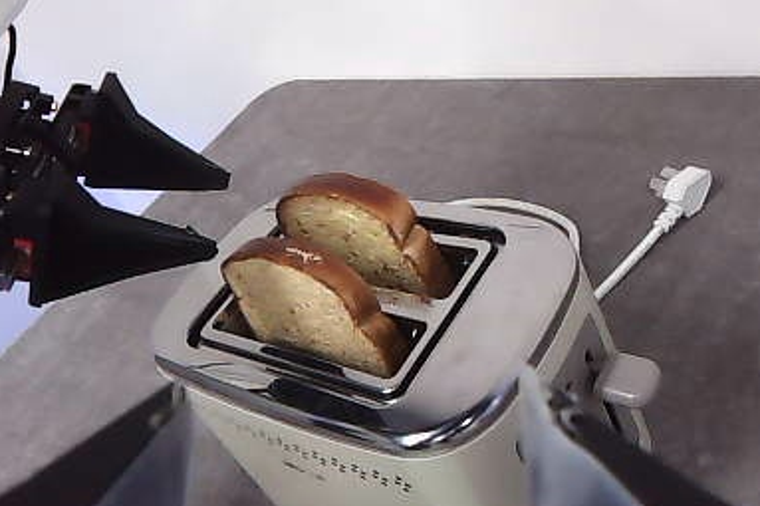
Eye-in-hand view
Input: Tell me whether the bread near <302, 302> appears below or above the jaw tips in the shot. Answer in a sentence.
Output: In the shot, the bread near <302, 302> is above the jaw tips.
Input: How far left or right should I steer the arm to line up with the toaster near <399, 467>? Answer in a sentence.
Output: Relative to the jaws, the side-to-side position of the toaster near <399, 467> is 18 millimeters right.
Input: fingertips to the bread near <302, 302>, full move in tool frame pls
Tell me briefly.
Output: Shift 29 millimeters left, 126 millimeters down and 296 millimeters forward.
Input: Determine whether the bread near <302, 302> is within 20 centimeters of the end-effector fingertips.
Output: No
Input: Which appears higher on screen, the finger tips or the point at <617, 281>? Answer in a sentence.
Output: In the camera image, the point at <617, 281> appears higher than the finger tips.
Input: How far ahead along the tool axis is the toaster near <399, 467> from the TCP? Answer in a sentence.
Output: Depth-wise, along the approach, the toaster near <399, 467> lies in front of the fingers by 228 millimeters.
